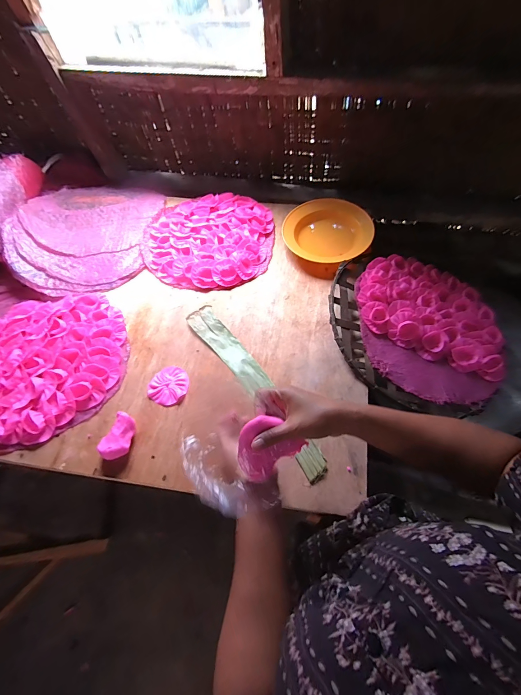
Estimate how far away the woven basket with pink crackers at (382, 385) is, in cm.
65.1
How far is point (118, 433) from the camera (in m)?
0.510
